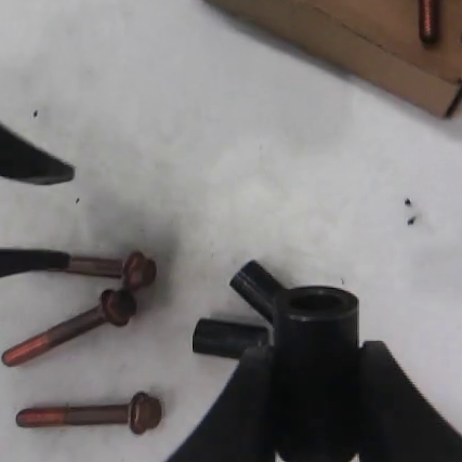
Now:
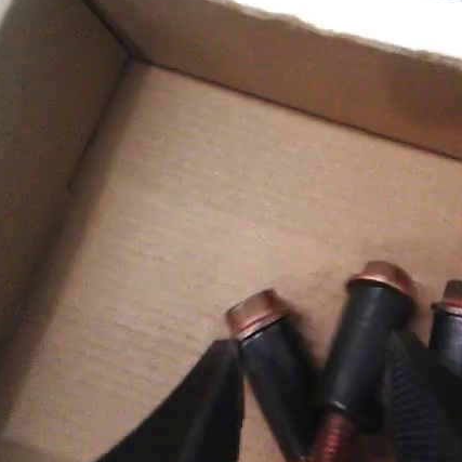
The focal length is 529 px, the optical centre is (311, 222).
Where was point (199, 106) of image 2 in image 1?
out of view
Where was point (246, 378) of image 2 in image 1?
on the gripper
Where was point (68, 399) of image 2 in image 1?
out of view
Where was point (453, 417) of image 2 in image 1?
on the gripper
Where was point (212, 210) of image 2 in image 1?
out of view
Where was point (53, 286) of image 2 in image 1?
out of view
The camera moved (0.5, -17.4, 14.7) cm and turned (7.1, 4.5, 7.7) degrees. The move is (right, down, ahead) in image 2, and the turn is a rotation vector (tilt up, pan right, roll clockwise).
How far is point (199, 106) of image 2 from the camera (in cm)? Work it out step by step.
In image 1: out of view, so can't triangulate
Estimated depth ≈ 16.3 cm
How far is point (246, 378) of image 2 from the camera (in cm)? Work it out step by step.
In image 1: it moves with the camera, so can't triangulate
Estimated depth ≈ 9.9 cm
